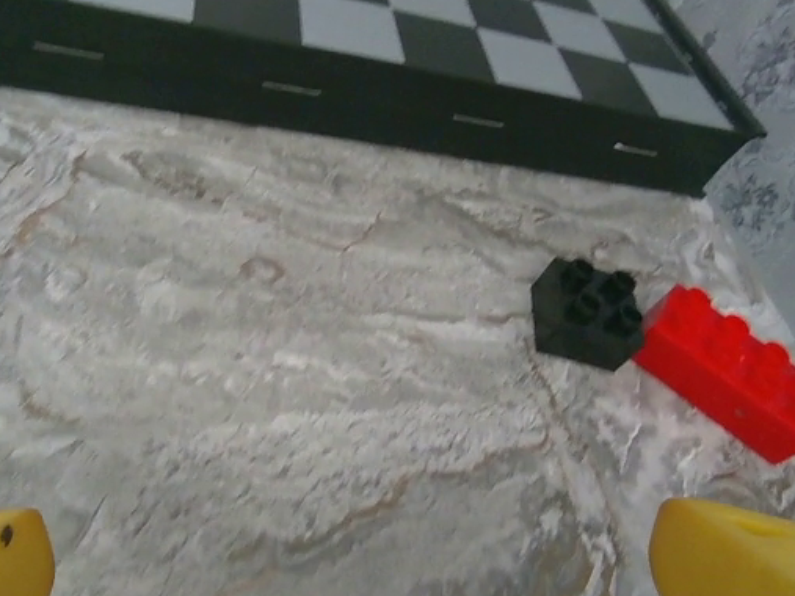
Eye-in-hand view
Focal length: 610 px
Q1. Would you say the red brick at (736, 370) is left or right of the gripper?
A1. right

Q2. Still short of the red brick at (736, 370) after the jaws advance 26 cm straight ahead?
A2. no

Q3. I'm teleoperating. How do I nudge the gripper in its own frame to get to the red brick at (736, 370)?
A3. 13.7 cm right; 4.1 cm down; 11.4 cm forward

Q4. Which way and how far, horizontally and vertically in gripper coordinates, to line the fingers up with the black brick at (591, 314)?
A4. 8.3 cm right; 2.0 cm down

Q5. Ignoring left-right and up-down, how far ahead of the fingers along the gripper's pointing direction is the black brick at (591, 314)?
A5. approx. 11.7 cm

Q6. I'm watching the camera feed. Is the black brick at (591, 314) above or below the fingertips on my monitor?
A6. above

